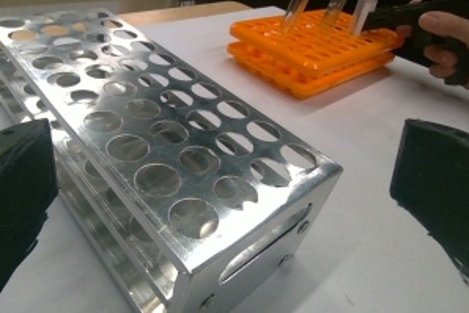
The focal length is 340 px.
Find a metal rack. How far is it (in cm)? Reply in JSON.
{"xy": [195, 186], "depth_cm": 14.1}
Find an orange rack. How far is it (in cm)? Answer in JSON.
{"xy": [306, 58], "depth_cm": 35.0}
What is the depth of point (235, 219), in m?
0.13
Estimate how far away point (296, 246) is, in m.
0.20
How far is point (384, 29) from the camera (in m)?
0.48
